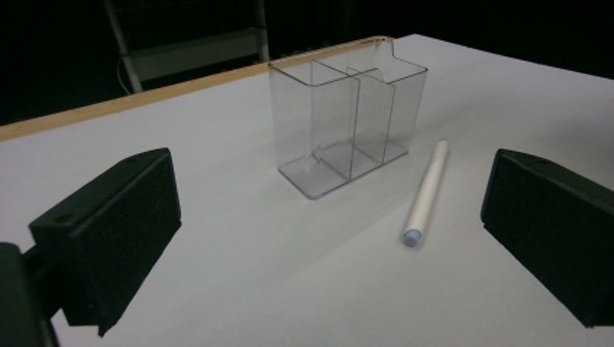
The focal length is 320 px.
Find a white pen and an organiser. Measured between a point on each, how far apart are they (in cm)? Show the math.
White pen: at (423, 206), depth ≈ 24.7 cm
Organiser: at (346, 90), depth ≈ 22.6 cm
Difference across the image ≈ 10.6 cm
Depth difference = 24.7 − 22.6 = 2.1 cm
Straight-line distance = √(difference across the image² + depth difference²) = √(10.6² + 2.1²) = 10.8 cm
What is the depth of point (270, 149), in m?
0.338
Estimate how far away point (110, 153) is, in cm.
33.9
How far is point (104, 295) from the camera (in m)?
0.060
